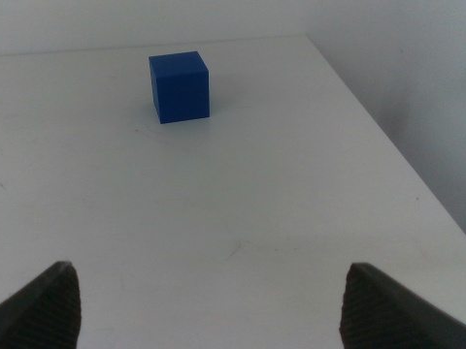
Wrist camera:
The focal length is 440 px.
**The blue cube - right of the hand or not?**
No.

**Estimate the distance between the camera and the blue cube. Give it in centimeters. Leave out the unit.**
42.5

